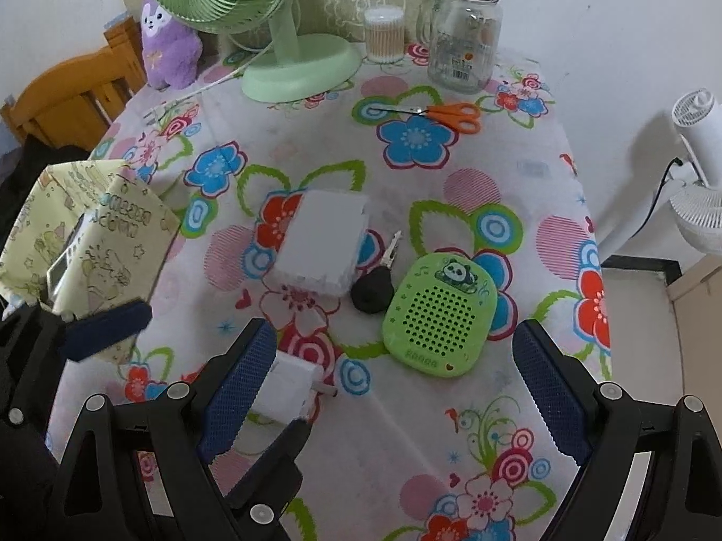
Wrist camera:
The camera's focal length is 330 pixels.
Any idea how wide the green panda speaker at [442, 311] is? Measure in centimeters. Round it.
7
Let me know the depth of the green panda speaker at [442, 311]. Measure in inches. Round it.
9
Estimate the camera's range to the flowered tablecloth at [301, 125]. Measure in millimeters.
348
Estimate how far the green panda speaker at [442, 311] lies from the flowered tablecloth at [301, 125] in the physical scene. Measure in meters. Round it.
0.26
